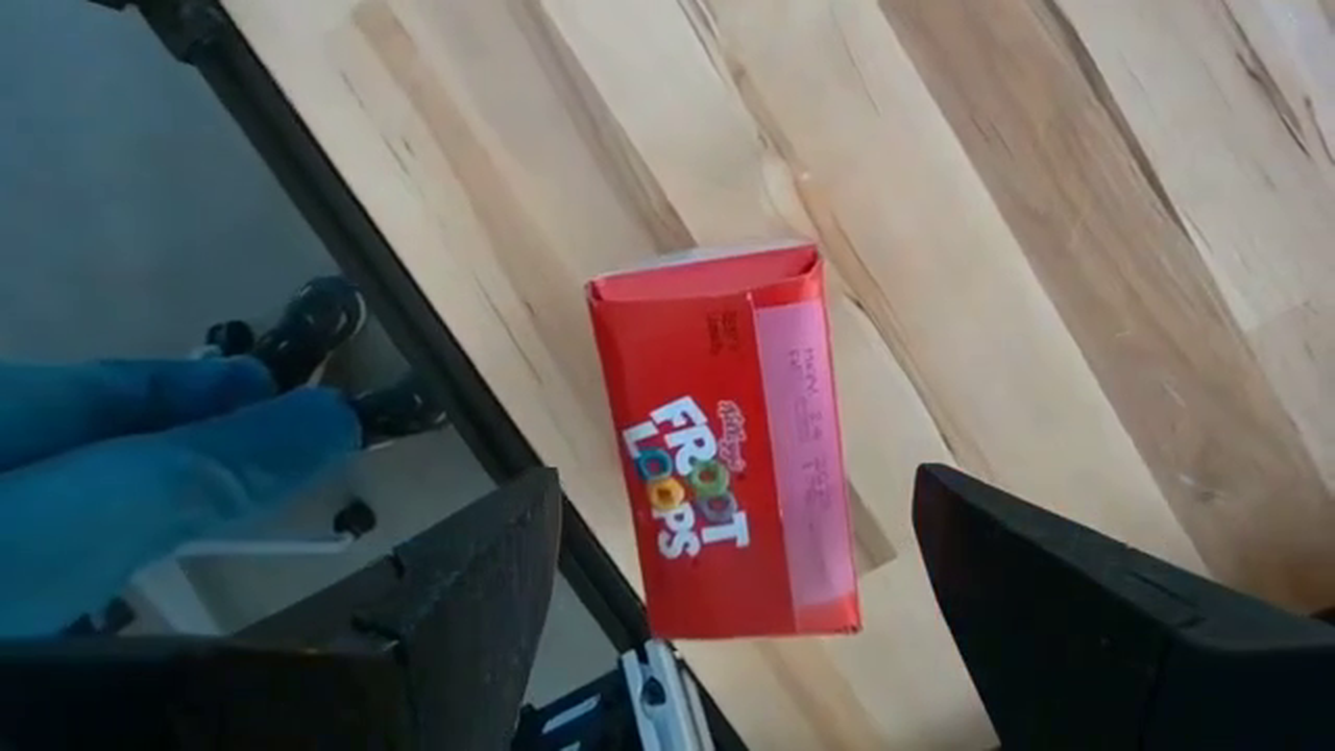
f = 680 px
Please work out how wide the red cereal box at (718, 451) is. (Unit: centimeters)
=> 3.9 centimeters.
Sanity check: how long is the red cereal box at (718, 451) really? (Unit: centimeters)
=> 6.9 centimeters.
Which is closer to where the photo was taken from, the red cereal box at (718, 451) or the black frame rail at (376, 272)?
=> The red cereal box.
